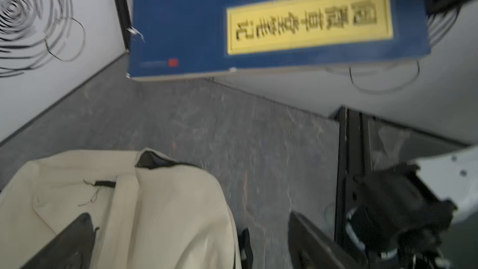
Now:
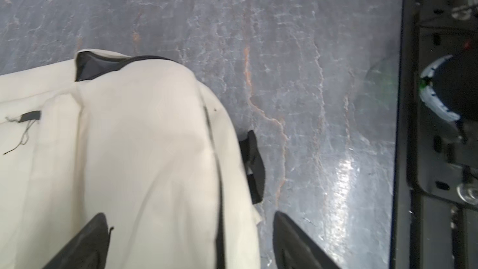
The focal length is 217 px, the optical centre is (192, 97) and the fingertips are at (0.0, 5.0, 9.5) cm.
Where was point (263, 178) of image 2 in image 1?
[251, 264]
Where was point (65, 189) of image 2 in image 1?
[126, 238]
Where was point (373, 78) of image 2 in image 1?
[321, 212]
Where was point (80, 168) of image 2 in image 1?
[135, 226]
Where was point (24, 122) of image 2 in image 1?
[96, 186]
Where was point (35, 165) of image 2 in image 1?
[109, 217]
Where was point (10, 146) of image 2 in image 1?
[83, 201]
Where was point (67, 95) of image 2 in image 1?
[134, 176]
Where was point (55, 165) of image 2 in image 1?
[122, 220]
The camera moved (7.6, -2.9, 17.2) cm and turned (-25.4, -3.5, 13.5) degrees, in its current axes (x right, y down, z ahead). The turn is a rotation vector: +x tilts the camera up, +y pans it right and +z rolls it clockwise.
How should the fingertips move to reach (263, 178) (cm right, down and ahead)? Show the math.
In image 1: (251, 264)
Lens distortion: small, but non-square pixels can throw off triangulation
Depth ≈ 20.3 cm
Right of the camera ≈ 6.7 cm
Down from the camera ≈ 7.1 cm
Offset = (right, down, depth) − fingertips = (6.7, 7.1, 20.3) − (0.0, 5.0, 9.5) = (6.7, 2.1, 10.8) cm
Between the fingers? no
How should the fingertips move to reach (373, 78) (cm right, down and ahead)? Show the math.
In image 1: (321, 212)
Lens distortion: small
With the camera's turn undone = (321, 212) rotated by (25.4, 3.5, -13.5) degrees = (338, 78)
Parallax in x = 338 − 373 = -35 px
Pixels from centre = 338 − 192 = 146 px
Depth = (focal length × move right − pixels from centre × move ahead) / parallax = (217 × 7.6 − 146 × 17.2) / (-35) = (1649.2 − 2511.2) / (-35) = -862 / (-35) = 24.6 cm
Right of the camera ≈ 20.6 cm
Down from the camera ≈ -2.0 cm
Offset = (right, down, depth) − fingertips = (20.6, -2.0, 24.6) − (0.0, 5.0, 9.5) = (20.6, -7.0, 15.1) cm
Between the fingers? no
